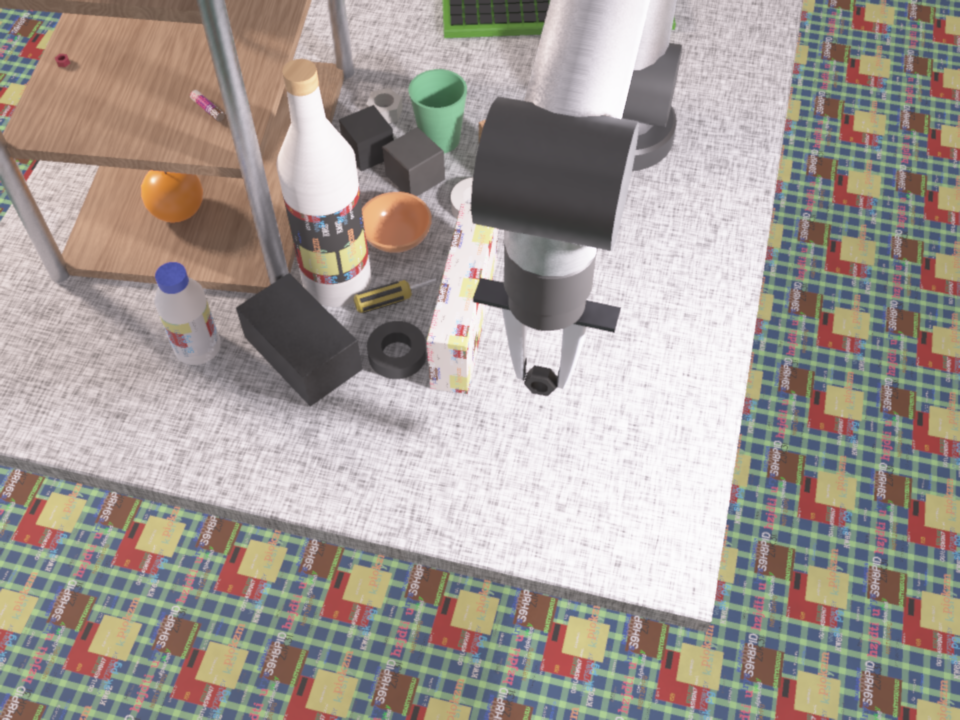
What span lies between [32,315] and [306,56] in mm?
487

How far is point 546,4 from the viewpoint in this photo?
149.1 centimetres

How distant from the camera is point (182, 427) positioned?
45.50 inches

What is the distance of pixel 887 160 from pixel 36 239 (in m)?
1.987

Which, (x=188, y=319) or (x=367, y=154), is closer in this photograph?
(x=188, y=319)

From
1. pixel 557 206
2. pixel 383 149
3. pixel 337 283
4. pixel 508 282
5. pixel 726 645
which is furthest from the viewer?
pixel 726 645

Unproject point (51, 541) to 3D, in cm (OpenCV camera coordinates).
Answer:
(-77.8, 33.0, 207.0)

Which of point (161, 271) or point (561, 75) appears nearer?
point (561, 75)

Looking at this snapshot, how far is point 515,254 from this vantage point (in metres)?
0.849

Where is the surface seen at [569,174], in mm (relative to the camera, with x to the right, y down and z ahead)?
(60, -125, 765)

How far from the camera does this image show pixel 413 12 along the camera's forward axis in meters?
1.509

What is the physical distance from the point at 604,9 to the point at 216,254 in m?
0.608

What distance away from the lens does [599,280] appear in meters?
1.257

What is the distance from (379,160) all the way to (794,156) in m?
1.509

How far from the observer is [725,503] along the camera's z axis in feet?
3.623

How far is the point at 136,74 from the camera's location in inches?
45.56

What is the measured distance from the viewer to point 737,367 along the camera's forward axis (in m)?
1.192

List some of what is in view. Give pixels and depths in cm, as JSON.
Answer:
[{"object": "bowl", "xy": [396, 221], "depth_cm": 130.2}, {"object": "box", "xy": [300, 339], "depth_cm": 114.8}]
